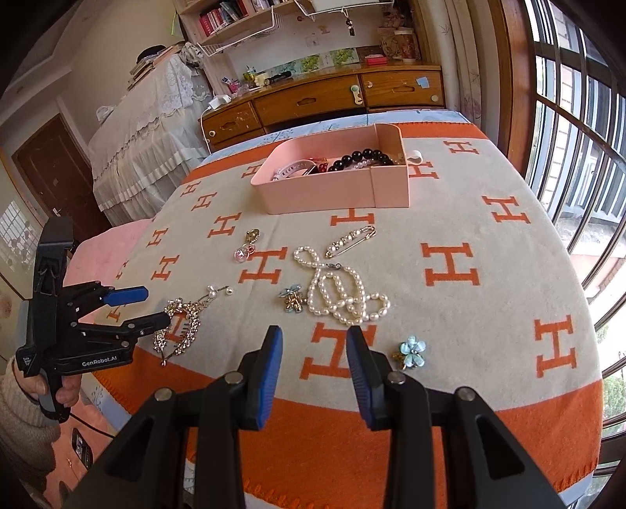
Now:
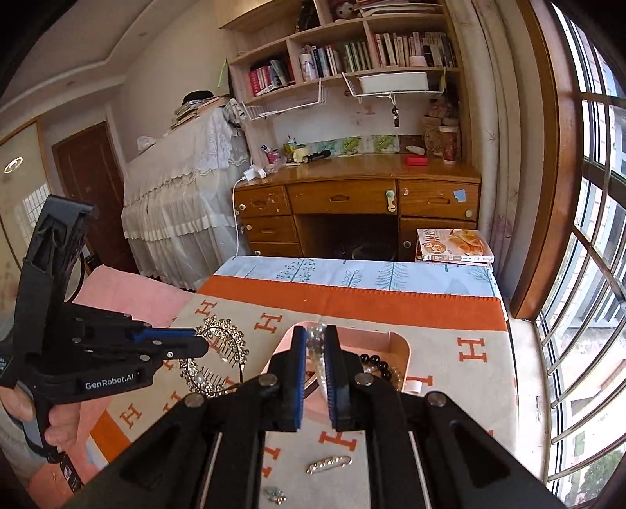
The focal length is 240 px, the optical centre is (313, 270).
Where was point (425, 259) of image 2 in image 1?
hidden
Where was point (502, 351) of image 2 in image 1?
[491, 148]
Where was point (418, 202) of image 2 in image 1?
[383, 92]
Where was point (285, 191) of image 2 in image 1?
[252, 106]
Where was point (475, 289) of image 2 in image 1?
[449, 120]
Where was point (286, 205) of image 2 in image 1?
[255, 119]
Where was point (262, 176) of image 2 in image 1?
[228, 101]
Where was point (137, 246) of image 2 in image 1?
[114, 214]
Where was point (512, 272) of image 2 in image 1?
hidden
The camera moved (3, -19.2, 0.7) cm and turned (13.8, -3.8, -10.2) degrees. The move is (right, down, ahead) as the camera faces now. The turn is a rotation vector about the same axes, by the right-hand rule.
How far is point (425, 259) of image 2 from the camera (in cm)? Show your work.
Same point in image 1: hidden, so can't triangulate
Depth ≈ 65.9 cm
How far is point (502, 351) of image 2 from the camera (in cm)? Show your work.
Same point in image 1: (491, 148)
Lens distortion: too large to triangulate
Depth ≈ 26.3 cm
